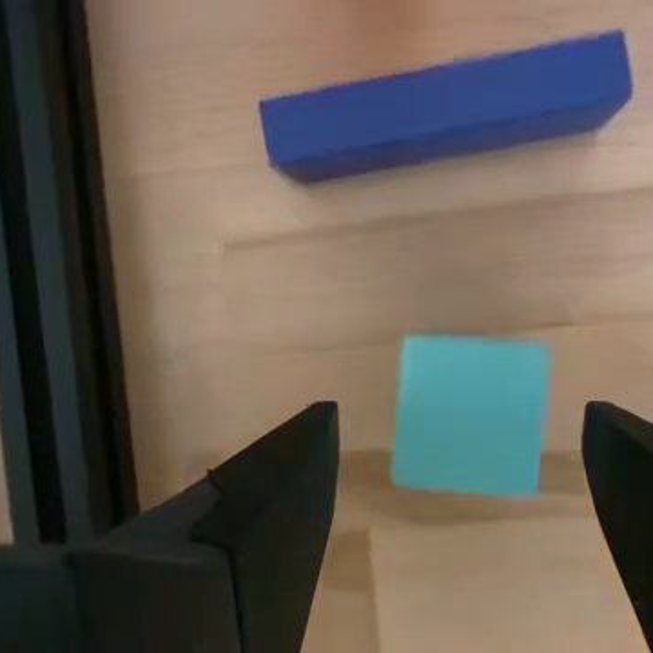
Q: The dark frame rail closer than 6 cm to the fingertips? Answer yes or no.
A: no
Q: How far up or down in the gripper frame must the TCP shift to be aligned with the blue-purple bar, in cm?
A: up by 5.8 cm
Q: How far does the teal block sit to either side of the jaws, in cm?
A: right by 0.4 cm
